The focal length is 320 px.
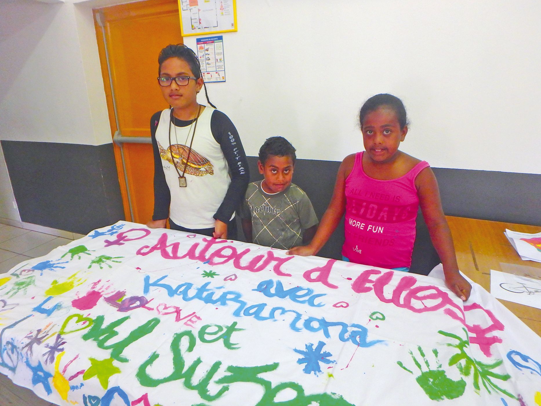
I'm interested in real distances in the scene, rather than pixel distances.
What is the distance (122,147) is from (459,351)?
114 inches

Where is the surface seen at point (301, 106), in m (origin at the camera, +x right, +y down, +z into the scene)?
(0.19, -0.60, 1.97)

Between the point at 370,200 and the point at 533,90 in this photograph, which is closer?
the point at 370,200

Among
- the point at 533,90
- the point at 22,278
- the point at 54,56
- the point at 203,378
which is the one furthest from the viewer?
the point at 54,56

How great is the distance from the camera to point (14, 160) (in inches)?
123

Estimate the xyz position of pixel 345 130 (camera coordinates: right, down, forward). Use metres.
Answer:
(0.45, -0.43, 1.89)

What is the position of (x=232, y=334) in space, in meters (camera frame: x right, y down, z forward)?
(-0.10, 0.34, 0.82)

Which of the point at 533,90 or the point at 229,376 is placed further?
the point at 533,90

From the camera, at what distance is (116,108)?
9.15 feet

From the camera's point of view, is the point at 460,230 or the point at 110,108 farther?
the point at 110,108

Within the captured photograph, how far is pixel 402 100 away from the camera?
1.74 metres

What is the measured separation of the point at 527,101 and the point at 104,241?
6.71ft

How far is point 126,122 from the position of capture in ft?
9.18

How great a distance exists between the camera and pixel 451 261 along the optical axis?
1.06 meters

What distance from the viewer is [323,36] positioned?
181 centimetres

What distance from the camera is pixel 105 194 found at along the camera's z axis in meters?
2.81

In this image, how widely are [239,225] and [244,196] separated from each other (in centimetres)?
94

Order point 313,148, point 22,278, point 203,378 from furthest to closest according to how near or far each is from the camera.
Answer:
point 313,148 > point 22,278 > point 203,378

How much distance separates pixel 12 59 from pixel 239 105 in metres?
2.24

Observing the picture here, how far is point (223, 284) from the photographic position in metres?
1.03

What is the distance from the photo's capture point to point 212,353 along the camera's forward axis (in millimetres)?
760

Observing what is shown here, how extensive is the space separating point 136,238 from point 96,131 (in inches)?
69.0

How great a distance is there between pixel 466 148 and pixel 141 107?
239cm
